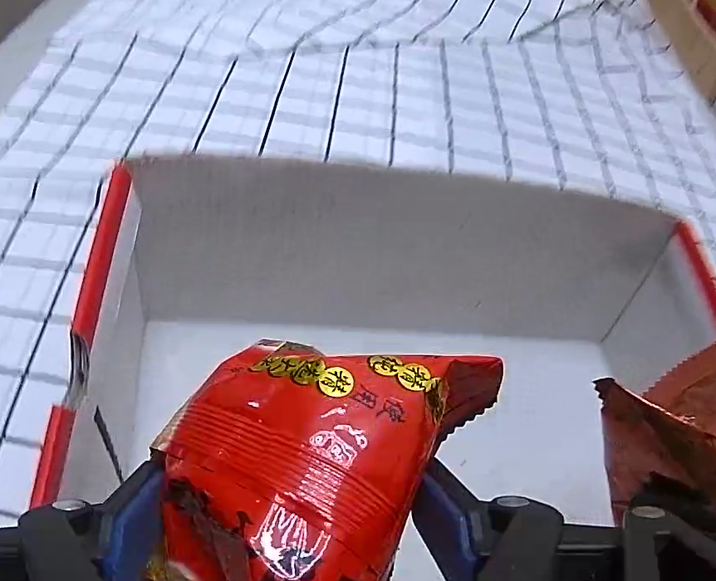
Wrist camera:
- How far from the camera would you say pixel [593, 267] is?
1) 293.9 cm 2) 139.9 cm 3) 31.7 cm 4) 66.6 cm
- 3)
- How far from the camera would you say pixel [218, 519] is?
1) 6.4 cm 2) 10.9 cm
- 2)
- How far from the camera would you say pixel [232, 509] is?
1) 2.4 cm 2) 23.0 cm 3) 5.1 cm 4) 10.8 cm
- 4)
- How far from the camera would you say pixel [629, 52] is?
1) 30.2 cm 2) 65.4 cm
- 2)
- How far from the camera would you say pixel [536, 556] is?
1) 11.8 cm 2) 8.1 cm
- 2)
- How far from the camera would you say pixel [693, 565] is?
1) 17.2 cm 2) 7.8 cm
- 2)
